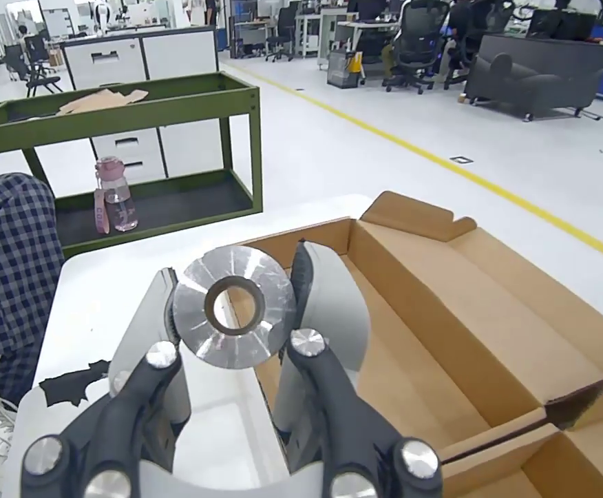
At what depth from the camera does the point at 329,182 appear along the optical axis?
2.14 meters

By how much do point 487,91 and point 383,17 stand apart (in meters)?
1.73

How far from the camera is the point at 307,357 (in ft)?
0.28

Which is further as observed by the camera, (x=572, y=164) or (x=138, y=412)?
(x=572, y=164)

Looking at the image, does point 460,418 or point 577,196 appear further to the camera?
point 577,196

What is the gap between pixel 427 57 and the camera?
13.558 ft

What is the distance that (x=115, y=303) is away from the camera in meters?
0.45

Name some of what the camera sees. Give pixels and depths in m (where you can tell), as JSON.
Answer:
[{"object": "green cart", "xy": [105, 125], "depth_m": 0.667}, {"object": "shiny metal ring", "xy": [234, 319]}]

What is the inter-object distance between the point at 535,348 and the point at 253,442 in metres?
0.31

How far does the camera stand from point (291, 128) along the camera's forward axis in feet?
10.02

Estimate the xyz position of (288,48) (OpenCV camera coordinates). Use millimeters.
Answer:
(-246, -3355, 5710)

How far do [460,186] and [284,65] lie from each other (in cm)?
464.7

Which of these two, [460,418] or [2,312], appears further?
[2,312]

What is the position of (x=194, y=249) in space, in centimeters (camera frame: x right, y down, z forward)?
(-19.1, 0.2, 55.8)

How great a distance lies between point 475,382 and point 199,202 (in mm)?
936

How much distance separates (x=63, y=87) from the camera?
12.646 feet

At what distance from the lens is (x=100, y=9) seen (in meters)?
4.67

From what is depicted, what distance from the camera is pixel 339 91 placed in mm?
4234
